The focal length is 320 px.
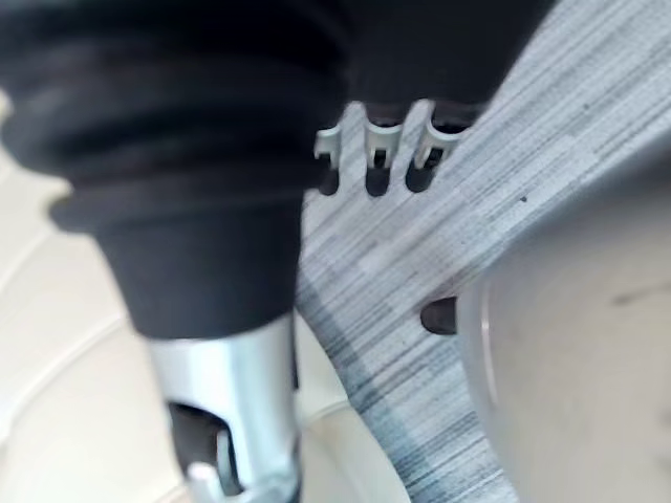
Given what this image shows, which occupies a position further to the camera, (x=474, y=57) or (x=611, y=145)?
(x=611, y=145)

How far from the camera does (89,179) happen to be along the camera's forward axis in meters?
0.047

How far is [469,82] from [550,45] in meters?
0.717

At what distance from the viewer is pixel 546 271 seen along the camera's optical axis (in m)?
0.079

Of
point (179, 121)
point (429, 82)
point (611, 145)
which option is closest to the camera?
point (179, 121)

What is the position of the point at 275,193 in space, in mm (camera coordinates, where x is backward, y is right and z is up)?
(-51, -8, 11)

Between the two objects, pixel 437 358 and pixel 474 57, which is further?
pixel 437 358

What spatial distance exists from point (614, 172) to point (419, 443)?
1.879 feet

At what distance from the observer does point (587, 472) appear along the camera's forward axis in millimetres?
89

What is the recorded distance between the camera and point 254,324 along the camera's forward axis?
6.1 cm

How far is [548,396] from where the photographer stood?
0.327 ft

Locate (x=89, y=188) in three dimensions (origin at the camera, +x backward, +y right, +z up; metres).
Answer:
(-0.047, -0.035, 0.011)

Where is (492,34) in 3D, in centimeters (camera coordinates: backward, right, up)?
(-5.7, 3.0, 4.1)

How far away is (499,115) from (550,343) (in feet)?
2.008

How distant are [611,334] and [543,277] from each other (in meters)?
0.033

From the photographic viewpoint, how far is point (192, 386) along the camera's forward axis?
64 millimetres

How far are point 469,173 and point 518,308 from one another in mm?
536

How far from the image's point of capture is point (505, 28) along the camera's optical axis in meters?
0.056

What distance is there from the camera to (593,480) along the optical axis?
8.7cm

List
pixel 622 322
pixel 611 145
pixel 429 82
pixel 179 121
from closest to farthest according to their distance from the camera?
pixel 179 121
pixel 429 82
pixel 622 322
pixel 611 145

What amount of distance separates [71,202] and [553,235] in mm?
102

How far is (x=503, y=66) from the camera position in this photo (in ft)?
0.215

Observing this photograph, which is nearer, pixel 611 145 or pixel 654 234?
pixel 654 234
